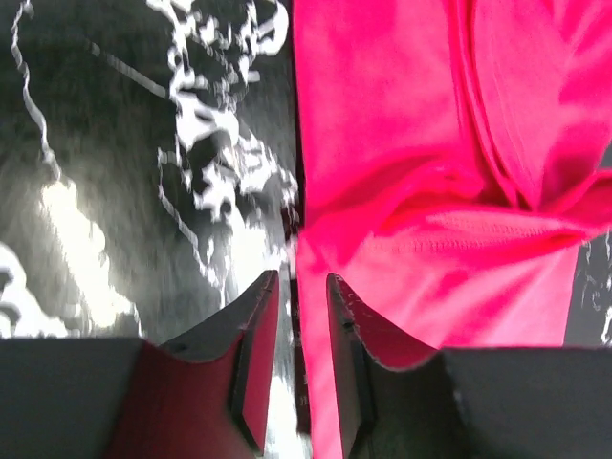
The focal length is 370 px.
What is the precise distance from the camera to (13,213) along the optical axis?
0.500 ft

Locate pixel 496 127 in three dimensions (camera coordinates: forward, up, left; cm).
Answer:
(19.9, 5.7, -10.2)

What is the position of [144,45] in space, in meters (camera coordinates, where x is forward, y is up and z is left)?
(0.149, 0.076, 0.066)

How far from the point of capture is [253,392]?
82mm

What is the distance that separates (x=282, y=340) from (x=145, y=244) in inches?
3.83

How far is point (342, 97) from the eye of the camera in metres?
0.179

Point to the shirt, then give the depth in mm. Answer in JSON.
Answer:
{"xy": [421, 143], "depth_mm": 193}

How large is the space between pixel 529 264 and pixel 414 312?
0.085 m

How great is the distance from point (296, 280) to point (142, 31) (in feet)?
0.456

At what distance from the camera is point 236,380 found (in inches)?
2.45

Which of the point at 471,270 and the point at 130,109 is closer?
the point at 130,109

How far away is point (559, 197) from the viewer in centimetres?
23.1

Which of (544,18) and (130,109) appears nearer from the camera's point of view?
(130,109)

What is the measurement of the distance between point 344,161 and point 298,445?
0.198 metres

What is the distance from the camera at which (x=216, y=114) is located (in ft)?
0.550

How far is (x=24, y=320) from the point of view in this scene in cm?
16.7

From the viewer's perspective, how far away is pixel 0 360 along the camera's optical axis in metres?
0.033
